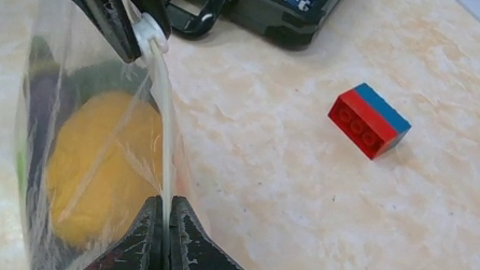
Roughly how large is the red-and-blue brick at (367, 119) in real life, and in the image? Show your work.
Actual span ≈ 6.7 cm
Opposite edges: (342, 94), (393, 145)
Span in the image = sqrt((393 - 342)^2 + (145 - 94)^2) = 72 px
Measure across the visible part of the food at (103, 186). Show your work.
Actual span ≈ 7.0 cm
Opposite edges: (103, 93), (103, 240)
Span in the image = 240 - 93 = 147 px
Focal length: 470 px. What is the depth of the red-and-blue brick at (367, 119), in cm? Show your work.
Distance from the camera = focal length * actual span / span in the image = 470 * 6.7 / 72 = 43.7 cm
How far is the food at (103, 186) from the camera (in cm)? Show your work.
Distance from the camera = focal length * actual span / span in the image = 470 * 7.0 / 147 = 22.4 cm
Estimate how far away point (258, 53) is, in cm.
52.1
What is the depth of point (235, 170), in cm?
42.6
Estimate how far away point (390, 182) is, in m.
0.438
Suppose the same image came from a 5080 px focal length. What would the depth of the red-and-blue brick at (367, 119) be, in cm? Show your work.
Distance from the camera = focal length * actual span / span in the image = 5080 * 6.7 / 72 = 472.7 cm
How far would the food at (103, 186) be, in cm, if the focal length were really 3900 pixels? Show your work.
Distance from the camera = focal length * actual span / span in the image = 3900 * 7.0 / 147 = 185.7 cm
